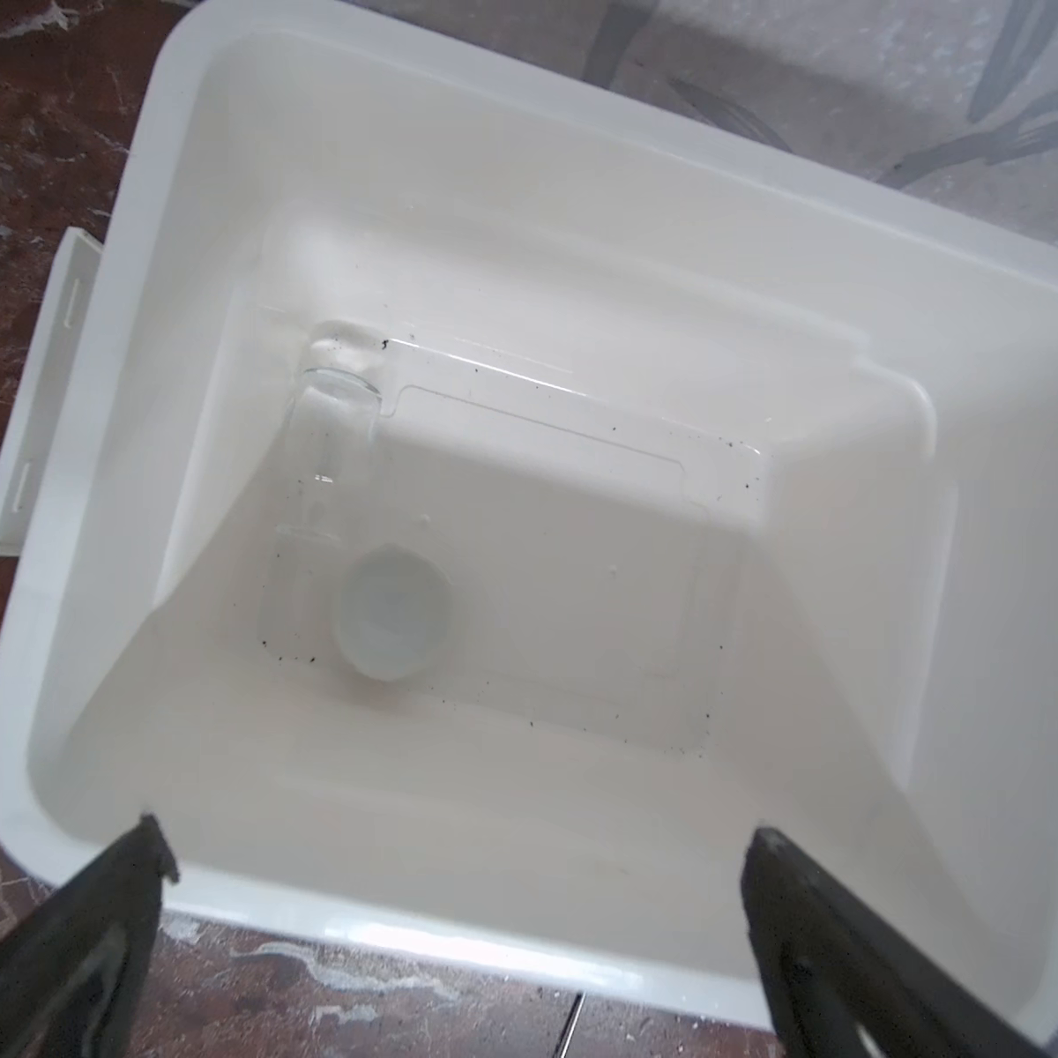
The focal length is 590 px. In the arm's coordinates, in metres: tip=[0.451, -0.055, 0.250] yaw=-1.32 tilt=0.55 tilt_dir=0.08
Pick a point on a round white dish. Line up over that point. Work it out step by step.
Round white dish: at (395, 612)
Going straight down, the gripper lands at: (400, 659)
Gap right in the image ≈ -0.002 m
Gap up in the image ≈ 0.023 m
Image right, in the arm's axes = (cos(yaw), sin(yaw)) = (cos(-1.32), sin(-1.32)) = (0.248, -0.969)
Image up, in the arm's axes = (-sin(yaw), cos(yaw)) = (0.969, 0.248)
Move = gap right × image right + gap up × image up = -0.002 × (0.248, -0.969) + 0.023 × (0.969, 0.248) = (0.022, 0.008) m
Goal = tip + move = (0.451, -0.055) + (0.022, 0.008) = (0.473, -0.047) m
Distance to move = √(0.022² + 0.008²) = 0.023 m
Lined up before moving (within 0.02 m)? 0.023 ≥ 0.02, so no
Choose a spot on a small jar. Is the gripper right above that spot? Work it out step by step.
Small jar: at (338, 429)
Going straight down, the gripper lands at: (400, 659)
Gap right in the image ≈ -0.035 m
Gap up in the image ≈ 0.118 m
Image right, in the arm's axes = (cos(yaw), sin(yaw)) = (cos(-1.32), sin(-1.32)) = (0.248, -0.969)
Image up, in the arm's axes = (-sin(yaw), cos(yaw)) = (0.969, 0.248)
Move = gap right × image right + gap up × image up = -0.035 × (0.248, -0.969) + 0.118 × (0.969, 0.248) = (0.106, 0.063) m
Goal = tip + move = (0.451, -0.055) + (0.106, 0.063) = (0.557, 0.008) m
Distance to move = √(0.106² + 0.063²) = 0.123 m
Lined up (within 0.02 m)? 0.123 ≥ 0.02, so no
